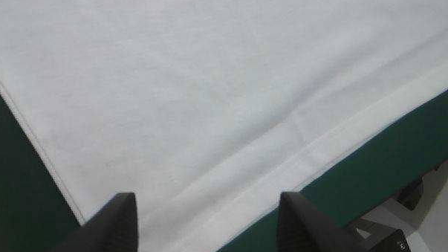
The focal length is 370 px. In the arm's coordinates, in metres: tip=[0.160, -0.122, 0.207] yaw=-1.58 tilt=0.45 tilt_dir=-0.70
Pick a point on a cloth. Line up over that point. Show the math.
Cloth: pixel (199, 87)
Spot straight below the gripper: (152, 167)
Error right in the picture: about 0.034 m
Error up in the picture: about 0.053 m
Picture right, in the arm's axes = (cos(yaw), sin(yaw)) = (cos(-1.58), sin(-1.58)) = (-0.009, -1.000)
Picture up, in the arm's axes = (-sin(yaw), cos(yaw)) = (1.000, -0.009)
Move = error right * picture right + error up * picture up = 0.034 * (-0.009, -1.000) + 0.053 * (1.000, -0.009) = (0.053, -0.034) m
New position = tip + move = (0.160, -0.122) + (0.053, -0.034) = (0.213, -0.156) m
Distance to move = sqrt(0.053^2 + (-0.034)^2) = 0.063 m
Lined up before the move (within 0.02 m)? 0.063 >= 0.02, so no
